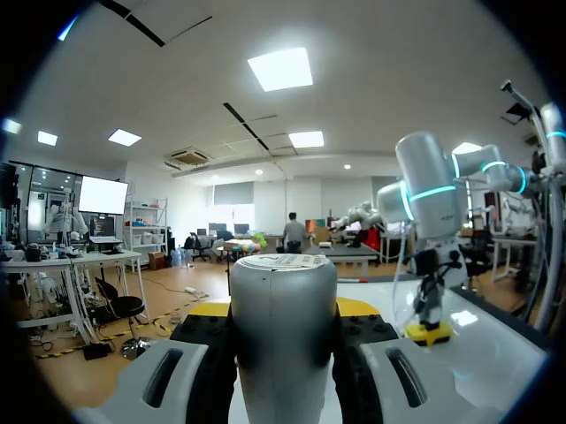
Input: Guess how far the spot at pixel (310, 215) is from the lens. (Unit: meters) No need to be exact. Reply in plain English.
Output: The estimated depth of the spot at pixel (310, 215) from the camera is 4.9 meters.
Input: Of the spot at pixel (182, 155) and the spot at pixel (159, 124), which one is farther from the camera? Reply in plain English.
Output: Comparing the spot at pixel (182, 155) and the spot at pixel (159, 124), the more distant object is the spot at pixel (182, 155).
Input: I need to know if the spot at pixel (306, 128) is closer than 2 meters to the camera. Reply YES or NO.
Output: NO
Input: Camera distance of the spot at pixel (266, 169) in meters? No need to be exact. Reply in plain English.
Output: The distance between the lens and the spot at pixel (266, 169) is 4.7 meters.
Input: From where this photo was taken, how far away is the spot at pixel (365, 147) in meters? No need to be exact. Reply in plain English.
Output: The distance from the camera to the spot at pixel (365, 147) comes out to 3.5 meters.
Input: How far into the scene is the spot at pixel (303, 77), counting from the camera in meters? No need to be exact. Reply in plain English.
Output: The spot at pixel (303, 77) has a depth from the camera of 1.6 meters.
